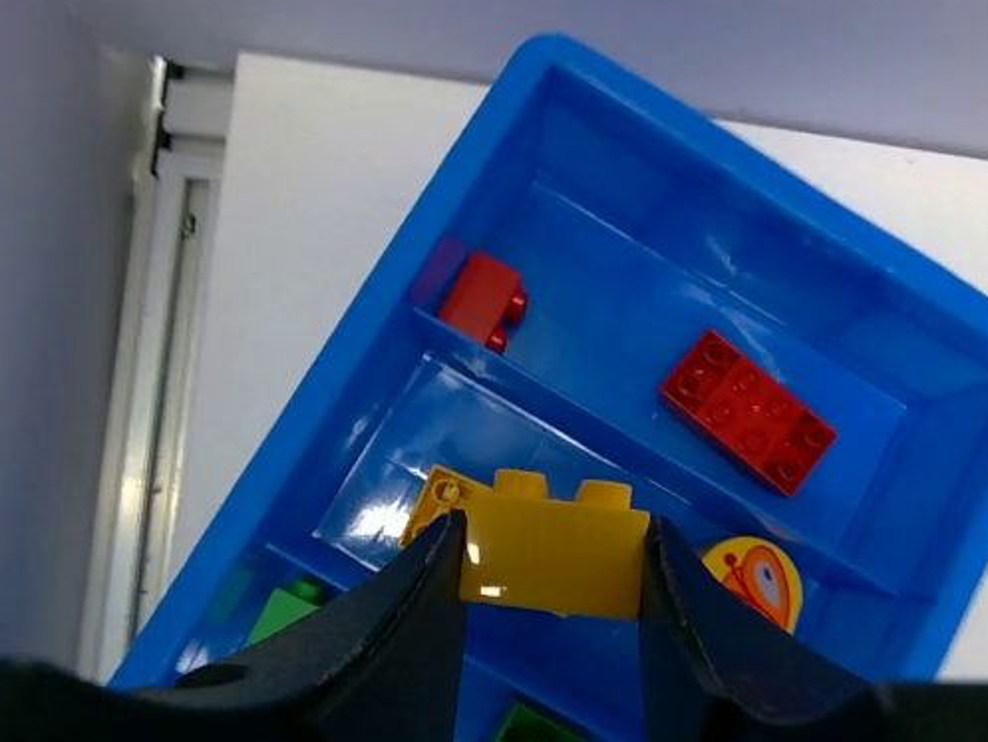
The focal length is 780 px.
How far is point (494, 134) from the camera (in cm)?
22.5
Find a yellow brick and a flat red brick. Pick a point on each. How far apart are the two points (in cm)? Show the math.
Yellow brick: pixel (549, 548), depth ~ 13.2 cm
Flat red brick: pixel (748, 410), depth ~ 29.0 cm
Difference across the image ~ 7.2 cm
Depth difference = 29.0 - 13.2 = 15.8 cm
Total distance = sqrt(difference across the image**2 + depth difference**2) = sqrt(7.2**2 + 15.8**2) = 17.4 cm
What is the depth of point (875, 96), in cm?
30.7
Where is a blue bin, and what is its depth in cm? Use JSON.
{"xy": [788, 197], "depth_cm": 23.8}
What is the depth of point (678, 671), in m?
0.081
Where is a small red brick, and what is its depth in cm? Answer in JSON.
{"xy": [482, 299], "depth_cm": 26.7}
